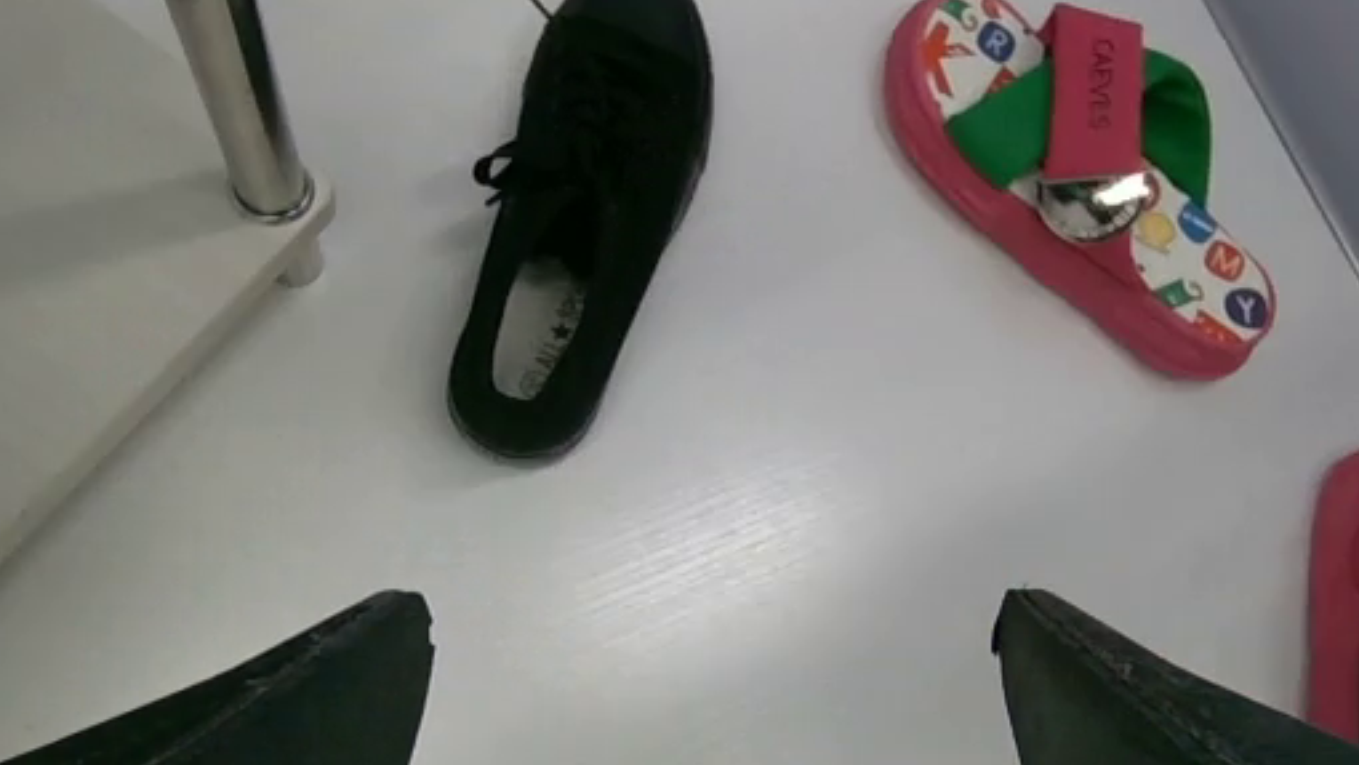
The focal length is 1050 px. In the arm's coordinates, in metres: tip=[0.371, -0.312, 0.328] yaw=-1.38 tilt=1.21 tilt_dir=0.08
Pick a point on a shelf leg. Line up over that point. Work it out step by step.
Shelf leg: at (214, 25)
Where the gripper would land: (537, 746)
Error right in the picture ≈ -0.119 m
Error up in the picture ≈ 0.192 m
Picture right, in the arm's axes = (cos(yaw), sin(yaw)) = (cos(-1.38), sin(-1.38)) = (0.190, -0.982)
Picture up, in the arm's axes = (-sin(yaw), cos(yaw)) = (0.982, 0.190)
Move = error right × picture right + error up × picture up = -0.119 × (0.190, -0.982) + 0.192 × (0.982, 0.190) = (0.166, 0.153) m
Target = tip + move = (0.371, -0.312) + (0.166, 0.153) = (0.537, -0.159) m
Distance to move = √(0.166² + 0.153²) = 0.226 m
Lined up to begin with (within 0.02 m)? 0.226 ≥ 0.02, so no
